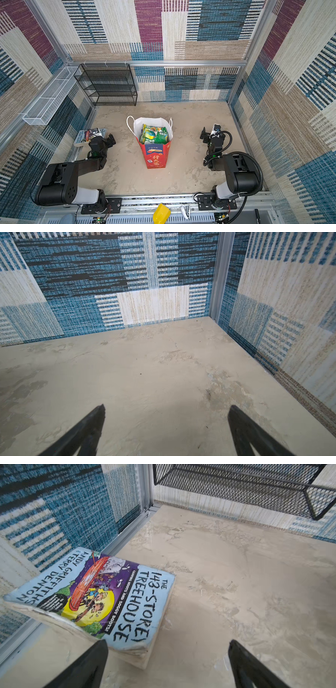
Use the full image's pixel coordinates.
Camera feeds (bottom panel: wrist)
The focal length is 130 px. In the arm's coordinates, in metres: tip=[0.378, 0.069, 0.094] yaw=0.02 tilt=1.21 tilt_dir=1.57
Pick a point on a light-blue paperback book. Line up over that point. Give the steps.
Light-blue paperback book: pixel (102, 598)
Where the gripper would land: (162, 666)
Error right in the picture ≈ -0.085 m
Error up in the picture ≈ 0.070 m
Picture right, in the arm's axes = (cos(yaw), sin(yaw)) = (cos(0.02), sin(0.02)) = (1.000, 0.020)
Picture up, in the arm's axes = (-sin(yaw), cos(yaw)) = (-0.020, 1.000)
Move = error right × picture right + error up × picture up = -0.085 × (1.000, 0.020) + 0.070 × (-0.020, 1.000) = (-0.086, 0.068) m
Goal = tip + move = (0.378, 0.069) + (-0.086, 0.068) = (0.292, 0.137) m
Length of the move = √((-0.086)² + 0.068²) = 0.110 m
Lined up to begin with (within 0.02 m)? 0.110 ≥ 0.02, so no
